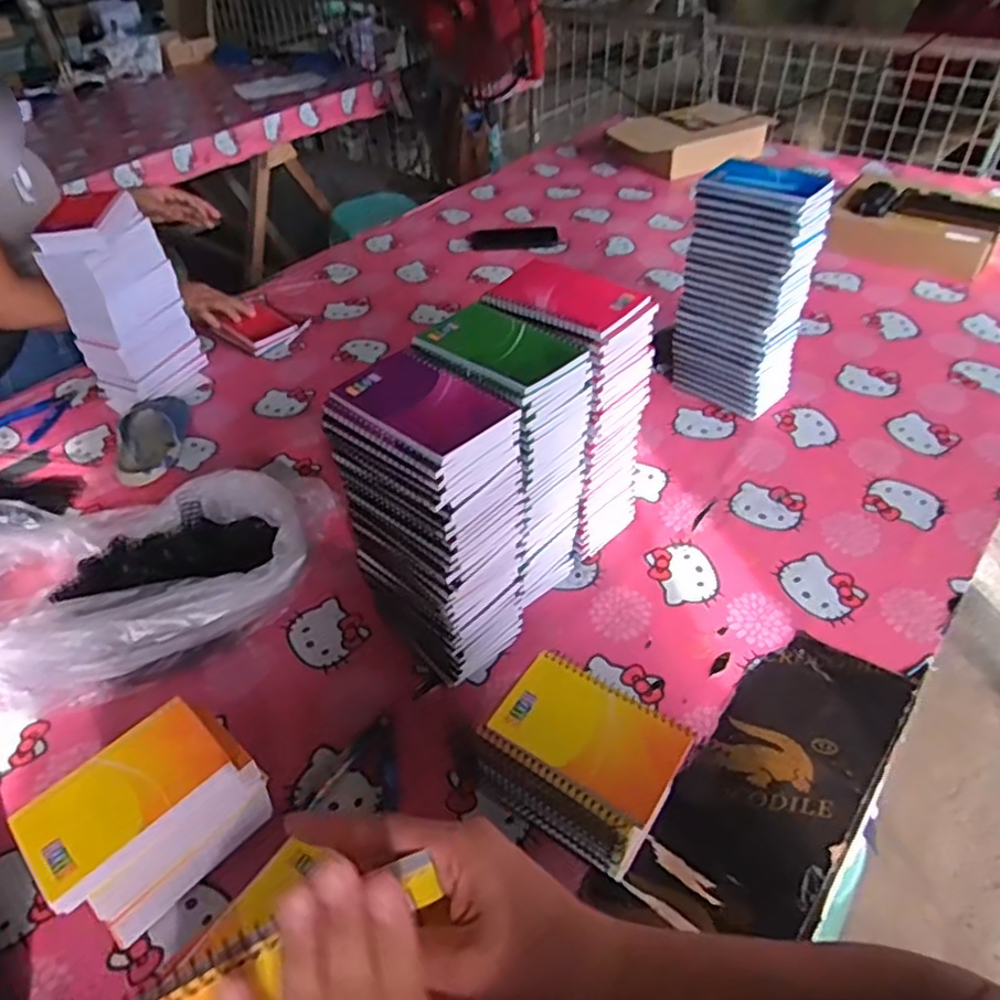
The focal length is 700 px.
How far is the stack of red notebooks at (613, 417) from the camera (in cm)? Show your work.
Endpoints: (531, 260), (630, 524)
Real span ≈ 29.2 cm
Apparent span = sqrt((630 - 531)^2 + (524 - 260)^2) = 282 px
Depth = focal length * real span / apparent span = 700 * 29.2 / 282 = 72.5 cm
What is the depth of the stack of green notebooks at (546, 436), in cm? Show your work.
Endpoints: (459, 310), (571, 570)
Real span ≈ 27.4 cm
Apparent span = sqrt((571 - 459)^2 + (570 - 310)^2) = 283 px
Depth = focal length * real span / apparent span = 700 * 27.4 / 283 = 67.8 cm
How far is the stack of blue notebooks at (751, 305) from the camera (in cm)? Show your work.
Endpoints: (772, 165), (733, 413)
Real span ≈ 31.7 cm
Apparent span = sqrt((772 - 733)^2 + (413 - 165)^2) = 251 px
Depth = focal length * real span / apparent span = 700 * 31.7 / 251 = 88.4 cm
